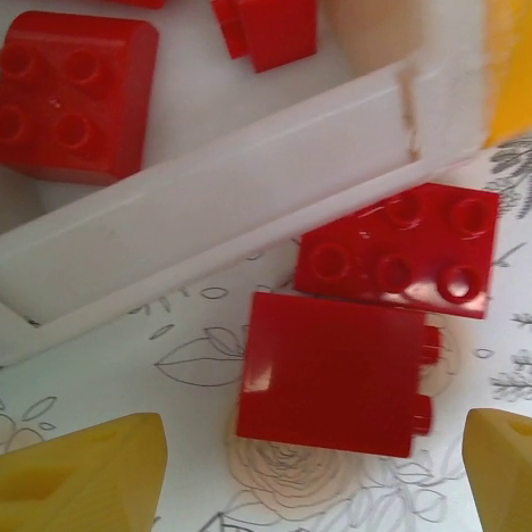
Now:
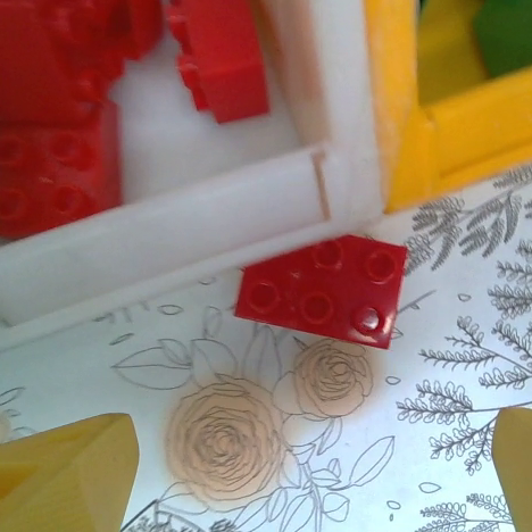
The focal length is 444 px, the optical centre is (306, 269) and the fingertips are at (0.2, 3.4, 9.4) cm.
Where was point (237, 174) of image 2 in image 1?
[298, 109]
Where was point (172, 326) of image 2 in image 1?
[218, 312]
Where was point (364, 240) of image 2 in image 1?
[447, 188]
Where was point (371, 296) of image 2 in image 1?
[461, 254]
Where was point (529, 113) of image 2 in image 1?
out of view
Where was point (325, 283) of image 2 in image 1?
[403, 243]
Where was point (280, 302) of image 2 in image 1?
[351, 270]
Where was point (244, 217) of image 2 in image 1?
[308, 165]
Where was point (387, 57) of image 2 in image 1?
out of view
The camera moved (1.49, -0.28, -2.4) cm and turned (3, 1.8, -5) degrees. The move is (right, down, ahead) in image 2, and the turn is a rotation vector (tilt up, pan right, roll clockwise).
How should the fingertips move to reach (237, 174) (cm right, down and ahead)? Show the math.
Same point in image 1: (298, 109)
Lens distortion: small
Corrected for the turn = (298, 109) rotated by (-3, -1.8, 5) degrees = (297, 134)
Shift in x = 297 − 237 = 60 px
Pixels from centre = 297 − 306 = -9 px
Depth = (focal length × move right − pixels from centre × move ahead) / shift = (444 × 1.49 − (-9) × (-2.4)) / 60 = (661.56 − 21.6) / 60 = 639.96 / 60 = 10.7 cm
Right of the camera = (x − centre x) × depth / focal length = (237 − 306) × 10.7 / 444 = -1.7 cm
Down from the camera = (y − centre y) × depth / focal length = (174 − 269) × 10.7 / 444 = -2.3 cm
Offset = (right, down, depth) − fingertips = (-1.7, -2.3, 10.7) − (0.2, 3.4, 9.4) = (-1.9, -5.7, 1.3) cm
Between the fingers? no
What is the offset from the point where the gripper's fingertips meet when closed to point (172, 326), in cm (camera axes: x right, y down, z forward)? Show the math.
Same point in image 1: (218, 312)
Lens distortion: small
Corrected for the turn = (218, 312) rotated by (-3, -1.8, 5) degrees = (198, 327)
Shift in x = 198 − 172 = 26 px
Pixels from centre = 198 − 306 = -108 px
Depth = (focal length × move right − pixels from centre × move ahead) / shift = (444 × 1.49 − (-108) × (-2.4)) / 26 = (661.56 − 259.2) / 26 = 402.36 / 26 = 15.5 cm
Right of the camera = (x − centre x) × depth / focal length = (172 − 306) × 15.5 / 444 = -4.7 cm
Down from the camera = (y − centre y) × depth / focal length = (326 − 269) × 15.5 / 444 = 2.0 cm
Offset = (right, down, depth) − fingertips = (-4.7, 2.0, 15.5) − (0.2, 3.4, 9.4) = (-4.9, -1.4, 6.1) cm
Between the fingers? no
